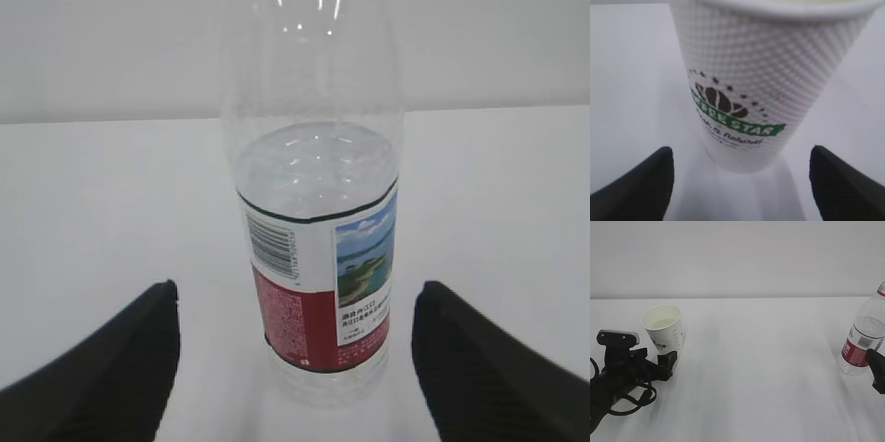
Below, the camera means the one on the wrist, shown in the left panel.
Please tell me the depth of the point at column 173, row 45 as seen from the camera. Measure in inches. A rough figure will do.
Approximately 17 inches.
Which sits further from the lens, the point at column 264, row 383 or the point at column 352, row 68?
The point at column 352, row 68.
Depth estimate for the point at column 9, row 109, please. Measure in inches. A rough figure will do.
Approximately 20 inches.
Please report the distance between the lens and the point at column 409, row 18. Measure in inches. A rough figure will do.
Approximately 16 inches.
The point at column 429, row 100 further away than the point at column 164, row 197? Write 1 for yes and 0 for no.
1
How far off is the point at column 352, row 68 from the point at column 9, row 109? Measure in inches. A rough figure will do.
Approximately 15 inches.
Distance from the point at column 173, row 45 to the point at column 409, row 18? Measure in inches. A rough figure will do.
Approximately 9 inches.
